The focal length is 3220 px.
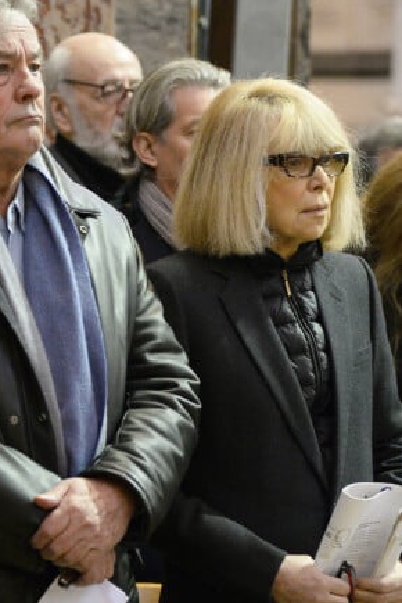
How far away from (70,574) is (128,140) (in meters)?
2.72

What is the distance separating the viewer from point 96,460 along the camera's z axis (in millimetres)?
4599

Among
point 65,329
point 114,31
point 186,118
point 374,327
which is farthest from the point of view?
point 114,31

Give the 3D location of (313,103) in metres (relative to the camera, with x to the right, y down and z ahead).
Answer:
(0.19, -0.33, 5.37)

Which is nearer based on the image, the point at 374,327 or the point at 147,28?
the point at 374,327

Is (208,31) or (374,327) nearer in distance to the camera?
(374,327)

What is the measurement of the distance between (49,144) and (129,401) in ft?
12.4

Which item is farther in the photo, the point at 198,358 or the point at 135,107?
the point at 135,107

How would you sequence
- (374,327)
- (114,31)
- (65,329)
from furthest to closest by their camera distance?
(114,31) > (374,327) > (65,329)

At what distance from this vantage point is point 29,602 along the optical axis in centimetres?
450

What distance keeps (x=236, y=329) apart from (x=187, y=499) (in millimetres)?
303

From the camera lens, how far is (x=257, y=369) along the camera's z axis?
206 inches

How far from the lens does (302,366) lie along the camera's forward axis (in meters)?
5.26

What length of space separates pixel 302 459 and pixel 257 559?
249 millimetres

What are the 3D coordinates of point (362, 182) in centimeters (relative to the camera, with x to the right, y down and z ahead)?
(36, -27, 717)

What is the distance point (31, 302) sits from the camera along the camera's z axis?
4664 mm

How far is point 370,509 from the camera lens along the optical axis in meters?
4.82

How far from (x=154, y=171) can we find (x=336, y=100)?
12519mm

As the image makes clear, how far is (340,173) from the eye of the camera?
5478 millimetres

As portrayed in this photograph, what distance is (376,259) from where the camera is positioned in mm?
6785

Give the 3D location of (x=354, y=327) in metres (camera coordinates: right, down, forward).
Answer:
(0.26, 0.04, 5.38)

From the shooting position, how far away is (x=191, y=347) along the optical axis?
5.30 m

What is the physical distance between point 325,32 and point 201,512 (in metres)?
14.6
